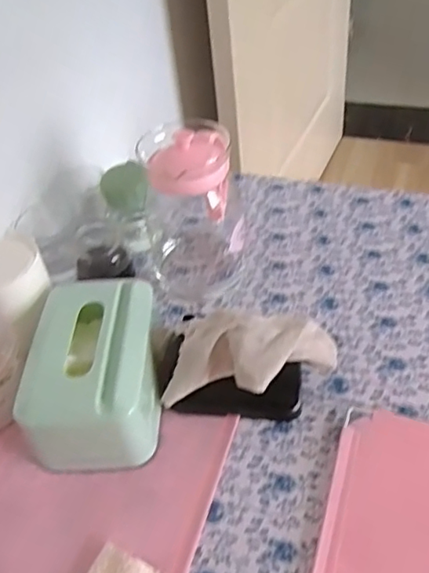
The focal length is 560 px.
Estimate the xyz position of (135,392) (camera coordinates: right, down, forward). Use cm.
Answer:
(-7.3, 9.8, 52.6)

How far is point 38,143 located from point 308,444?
511 mm

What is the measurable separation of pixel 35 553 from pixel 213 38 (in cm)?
86.6

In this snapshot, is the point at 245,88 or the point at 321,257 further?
the point at 245,88

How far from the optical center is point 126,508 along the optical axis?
1.753 ft

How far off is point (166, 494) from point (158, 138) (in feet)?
1.268

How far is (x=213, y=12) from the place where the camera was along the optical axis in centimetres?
98.2

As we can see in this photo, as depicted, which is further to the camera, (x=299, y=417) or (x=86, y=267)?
(x=86, y=267)

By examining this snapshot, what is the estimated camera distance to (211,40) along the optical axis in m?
1.015

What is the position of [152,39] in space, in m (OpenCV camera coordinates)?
(-0.105, -0.418, 0.937)

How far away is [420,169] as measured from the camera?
1.936 meters

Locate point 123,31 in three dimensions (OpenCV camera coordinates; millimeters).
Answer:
(-143, -400, 867)

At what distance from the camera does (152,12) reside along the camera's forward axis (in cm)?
93.7

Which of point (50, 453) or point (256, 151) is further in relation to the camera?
point (256, 151)

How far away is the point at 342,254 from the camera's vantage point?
0.766 metres

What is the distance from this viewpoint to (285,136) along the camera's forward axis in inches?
57.79

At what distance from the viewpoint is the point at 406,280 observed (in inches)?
28.34

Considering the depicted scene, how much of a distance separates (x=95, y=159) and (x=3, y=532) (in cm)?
53.2

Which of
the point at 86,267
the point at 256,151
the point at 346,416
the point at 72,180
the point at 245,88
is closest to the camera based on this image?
the point at 346,416

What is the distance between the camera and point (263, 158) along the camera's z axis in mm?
1372

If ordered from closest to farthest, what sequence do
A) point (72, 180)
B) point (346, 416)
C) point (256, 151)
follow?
point (346, 416) < point (72, 180) < point (256, 151)

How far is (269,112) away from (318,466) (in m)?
0.955

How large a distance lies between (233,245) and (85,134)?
12.48 inches
